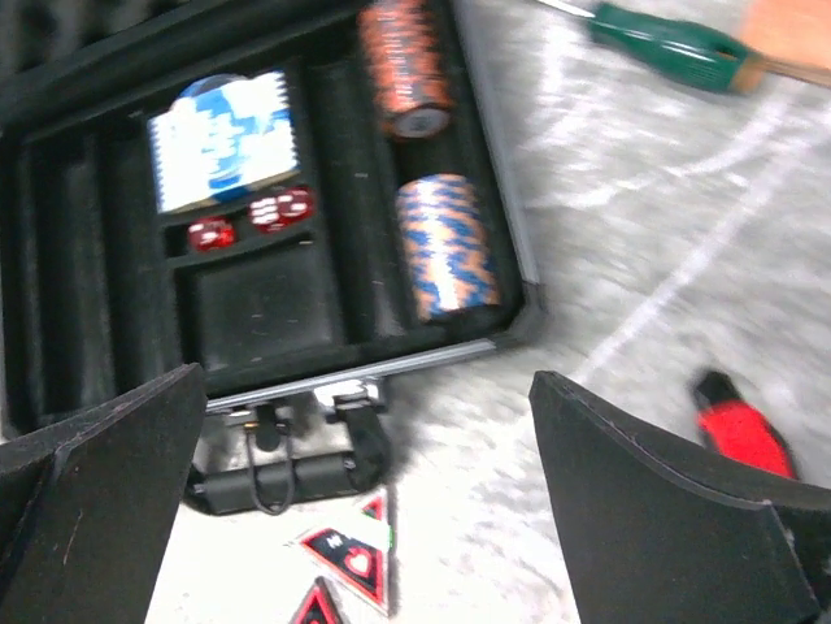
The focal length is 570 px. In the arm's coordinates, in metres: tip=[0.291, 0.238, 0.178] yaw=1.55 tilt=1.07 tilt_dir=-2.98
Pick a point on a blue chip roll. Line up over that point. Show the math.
Blue chip roll: at (451, 260)
Going straight down, the gripper lands at: (474, 392)
Gap right in the image ≈ 0.000 m
Gap up in the image ≈ 0.062 m
Image right, in the arm's axes = (cos(yaw), sin(yaw)) = (cos(1.55), sin(1.55)) = (0.021, 1.000)
Image up, in the arm's axes = (-sin(yaw), cos(yaw)) = (-1.000, 0.021)
Move = gap right * image right + gap up * image up = 0.000 * (0.021, 1.000) + 0.062 * (-1.000, 0.021) = (-0.062, 0.001) m
Goal = tip + move = (0.291, 0.238) + (-0.062, 0.001) = (0.229, 0.239) m
Length of the move = sqrt((-0.062)^2 + 0.001^2) = 0.062 m
Already lined up (within 0.02 m)? 0.062 >= 0.02, so no
